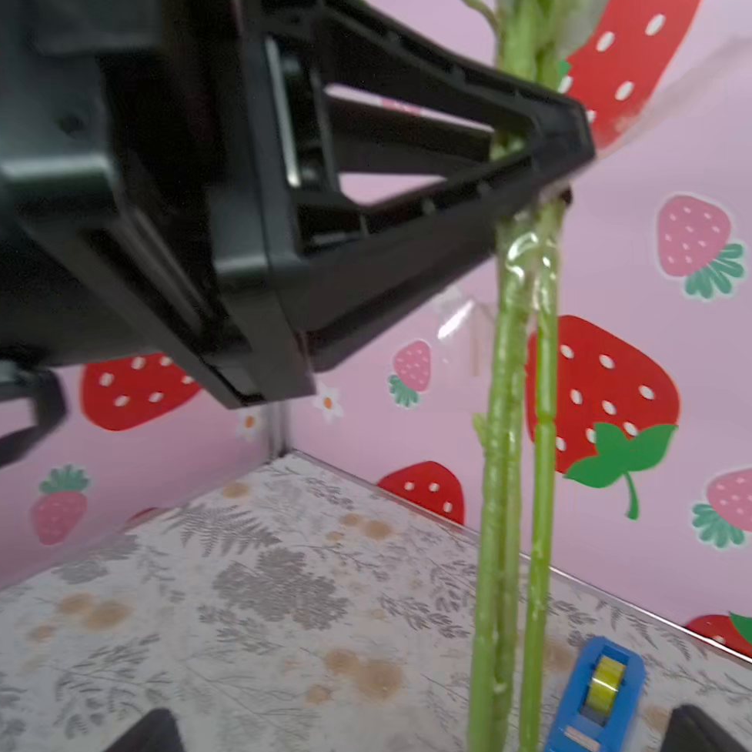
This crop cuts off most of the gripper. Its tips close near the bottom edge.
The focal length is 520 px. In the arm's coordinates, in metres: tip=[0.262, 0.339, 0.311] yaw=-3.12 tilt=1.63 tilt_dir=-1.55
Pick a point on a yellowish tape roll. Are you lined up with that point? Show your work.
Yellowish tape roll: pixel (609, 669)
Going straight down, the gripper lands: below the image
Gap right in the image ≈ 0.170 m
Gap up in the image ≈ 0.258 m
Image right, in the arm's axes = (cos(yaw), sin(yaw)) = (cos(-3.12), sin(-3.12)) = (-1.000, -0.022)
Image up, in the arm's axes = (-sin(yaw), cos(yaw)) = (0.022, -1.000)
Move = gap right × image right + gap up × image up = 0.170 × (-1.000, -0.022) + 0.258 × (0.022, -1.000) = (-0.164, -0.262) m
Target = tip + move = (0.262, 0.339) + (-0.164, -0.262) = (0.098, 0.077) m
Distance to move = √((-0.164)² + (-0.262)²) = 0.309 m
Lined up (within 0.02 m)? 0.309 ≥ 0.02, so no
